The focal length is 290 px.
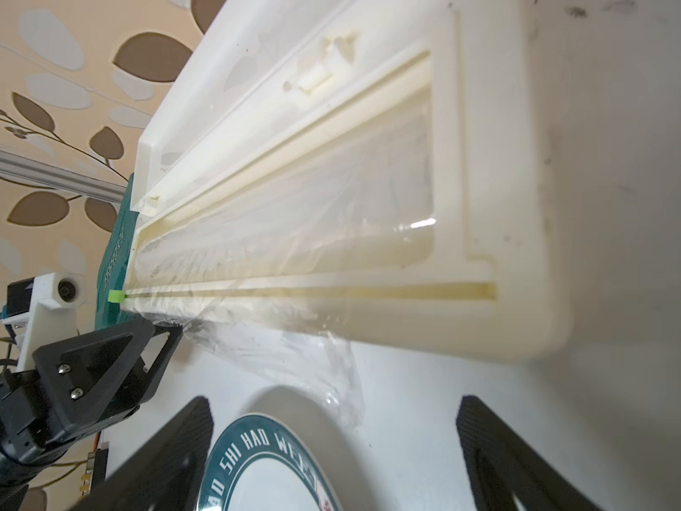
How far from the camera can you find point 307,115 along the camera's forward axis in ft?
0.42

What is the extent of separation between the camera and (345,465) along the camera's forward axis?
0.15 metres

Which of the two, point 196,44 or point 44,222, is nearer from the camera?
point 196,44

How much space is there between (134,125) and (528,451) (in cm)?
64.6

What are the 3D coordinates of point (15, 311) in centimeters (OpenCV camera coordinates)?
(-30.9, 5.0, 25.8)

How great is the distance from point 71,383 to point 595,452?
1.092 feet

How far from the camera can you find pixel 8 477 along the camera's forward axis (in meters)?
0.21

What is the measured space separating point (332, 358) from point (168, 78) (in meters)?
0.45

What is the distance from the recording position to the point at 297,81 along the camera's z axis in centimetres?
13.0

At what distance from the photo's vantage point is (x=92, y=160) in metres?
0.58

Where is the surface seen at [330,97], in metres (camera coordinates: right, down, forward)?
(-0.004, -0.062, 0.119)

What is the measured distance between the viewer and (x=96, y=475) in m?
0.42

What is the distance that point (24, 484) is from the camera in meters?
0.23

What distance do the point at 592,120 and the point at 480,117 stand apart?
0.06m

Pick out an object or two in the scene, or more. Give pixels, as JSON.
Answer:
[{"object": "film", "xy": [284, 349]}]

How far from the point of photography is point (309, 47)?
12.6cm

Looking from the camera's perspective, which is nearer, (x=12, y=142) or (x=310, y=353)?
(x=310, y=353)
